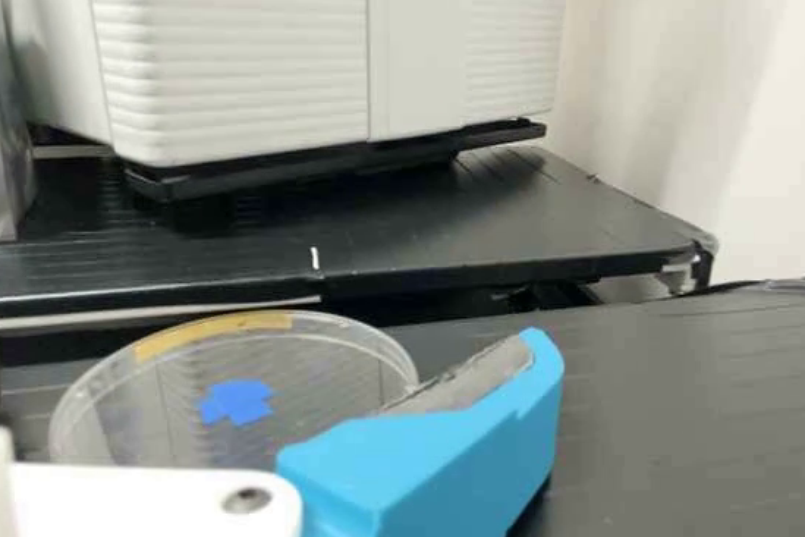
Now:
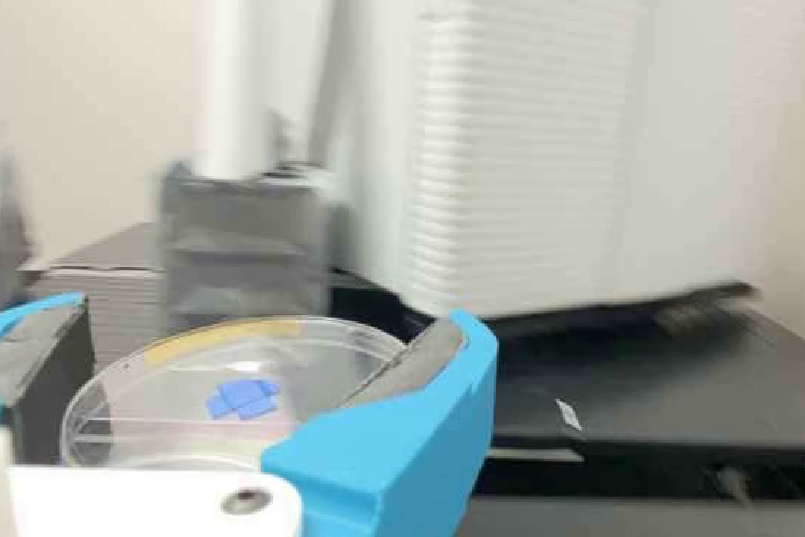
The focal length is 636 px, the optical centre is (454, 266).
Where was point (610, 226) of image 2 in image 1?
[367, 51]
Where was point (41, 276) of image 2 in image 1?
out of view
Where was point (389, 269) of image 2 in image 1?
[96, 112]
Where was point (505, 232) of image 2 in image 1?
[225, 54]
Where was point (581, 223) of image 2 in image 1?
[328, 46]
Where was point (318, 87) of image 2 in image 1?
out of view
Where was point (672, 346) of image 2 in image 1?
[455, 188]
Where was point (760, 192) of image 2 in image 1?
[538, 17]
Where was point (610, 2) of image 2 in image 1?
out of view
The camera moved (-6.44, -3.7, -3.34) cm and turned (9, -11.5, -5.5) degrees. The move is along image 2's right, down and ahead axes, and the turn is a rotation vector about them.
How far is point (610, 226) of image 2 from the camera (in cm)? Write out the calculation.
In image 1: (367, 51)
Lens distortion: small
Without the rotation = (367, 51) rotated by (-9, 11.5, 5.5) degrees = (512, 157)
Parallax in x = 512 - 610 = -98 px
Pixels from centre = 512 - 454 = 58 px
Depth = (focal length × move right - pixels from centre × move ahead) / parallax = (636 × (-6.44) - 58 × (-3.34)) / (-98) = (-4095.84 - (-193.72)) / (-98) = -3902.12 / (-98) = 39.8 cm
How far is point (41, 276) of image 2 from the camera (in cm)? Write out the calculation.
In image 1: out of view, so can't triangulate
Depth ≈ 54.8 cm
